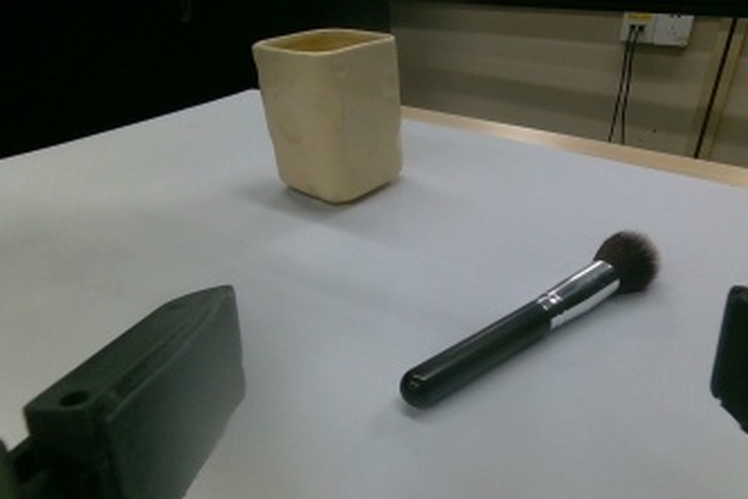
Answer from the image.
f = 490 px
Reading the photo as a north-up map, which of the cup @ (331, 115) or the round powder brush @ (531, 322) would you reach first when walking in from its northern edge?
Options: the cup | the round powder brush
the cup
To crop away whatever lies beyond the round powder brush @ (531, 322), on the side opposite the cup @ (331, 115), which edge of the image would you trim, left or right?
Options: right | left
right
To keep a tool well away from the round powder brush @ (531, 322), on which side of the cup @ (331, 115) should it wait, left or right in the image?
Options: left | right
left
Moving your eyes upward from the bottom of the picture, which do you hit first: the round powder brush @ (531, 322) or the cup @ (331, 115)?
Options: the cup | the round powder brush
the round powder brush
